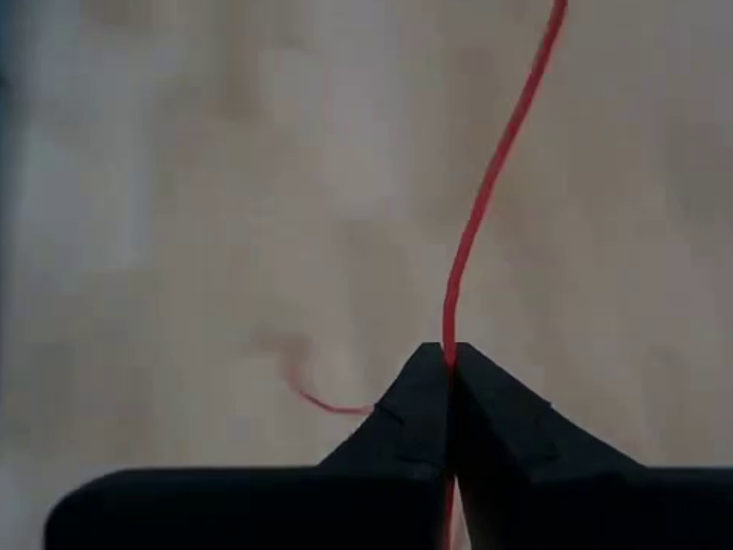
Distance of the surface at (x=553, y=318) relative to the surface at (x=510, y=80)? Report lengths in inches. 5.5
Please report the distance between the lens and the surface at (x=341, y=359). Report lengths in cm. 26.3
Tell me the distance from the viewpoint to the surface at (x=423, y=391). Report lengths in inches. 3.1
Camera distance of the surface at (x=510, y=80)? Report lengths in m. 0.281
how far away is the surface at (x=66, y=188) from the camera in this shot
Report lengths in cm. 36.2
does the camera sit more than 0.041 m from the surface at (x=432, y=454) Yes.
